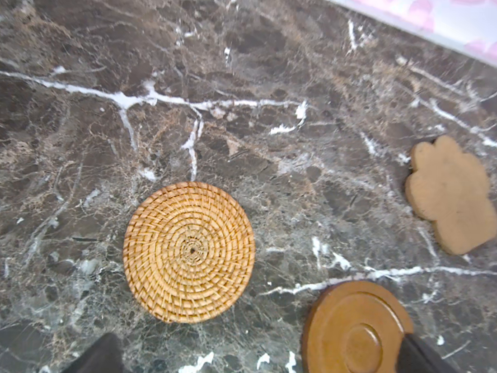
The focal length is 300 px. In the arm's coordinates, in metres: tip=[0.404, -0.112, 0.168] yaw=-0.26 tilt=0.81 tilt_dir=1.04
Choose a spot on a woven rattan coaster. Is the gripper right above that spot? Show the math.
Woven rattan coaster: pixel (189, 251)
Where the gripper would land: (197, 310)
Gap right in the image ~ -0.009 m
Gap up in the image ~ 0.042 m
Image right, in the arm's axes = (cos(yaw), sin(yaw)) = (cos(-0.26), sin(-0.26)) = (0.966, -0.257)
Image up, in the arm's axes = (-sin(yaw), cos(yaw)) = (0.257, 0.966)
Move = gap right * image right + gap up * image up = -0.009 * (0.966, -0.257) + 0.042 * (0.257, 0.966) = (0.002, 0.043) m
New position = tip + move = (0.404, -0.112) + (0.002, 0.043) = (0.406, -0.069) m
Length of the move = sqrt(0.002**2 + 0.043**2) = 0.043 m
Lined up (within 0.02 m)? 0.043 >= 0.02, so no
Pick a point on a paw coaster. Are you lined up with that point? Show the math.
Paw coaster: pixel (451, 195)
Where the gripper would land: (197, 310)
Gap right in the image ~ 0.274 m
Gap up in the image ~ 0.105 m
Image right, in the arm's axes = (cos(yaw), sin(yaw)) = (cos(-0.26), sin(-0.26)) = (0.966, -0.257)
Image up, in the arm's axes = (-sin(yaw), cos(yaw)) = (0.257, 0.966)
Move = gap right * image right + gap up * image up = 0.274 * (0.966, -0.257) + 0.105 * (0.257, 0.966) = (0.292, 0.031) m
New position = tip + move = (0.404, -0.112) + (0.292, 0.031) = (0.696, -0.081) m
Length of the move = sqrt(0.292**2 + 0.031**2) = 0.294 m
Lined up (within 0.02 m)? 0.294 >= 0.02, so no
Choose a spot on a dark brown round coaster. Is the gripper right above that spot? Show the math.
Dark brown round coaster: pixel (355, 347)
Where the gripper would land: (197, 310)
Gap right in the image ~ 0.137 m
Gap up in the image ~ -0.032 m
Image right, in the arm's axes = (cos(yaw), sin(yaw)) = (cos(-0.26), sin(-0.26)) = (0.966, -0.257)
Image up, in the arm's axes = (-sin(yaw), cos(yaw)) = (0.257, 0.966)
Move = gap right * image right + gap up * image up = 0.137 * (0.966, -0.257) + (-0.032) * (0.257, 0.966) = (0.124, -0.066) m
New position = tip + move = (0.404, -0.112) + (0.124, -0.066) = (0.528, -0.178) m
Length of the move = sqrt(0.124**2 + (-0.066)**2) = 0.140 m
Lined up (within 0.02 m)? 0.140 >= 0.02, so no
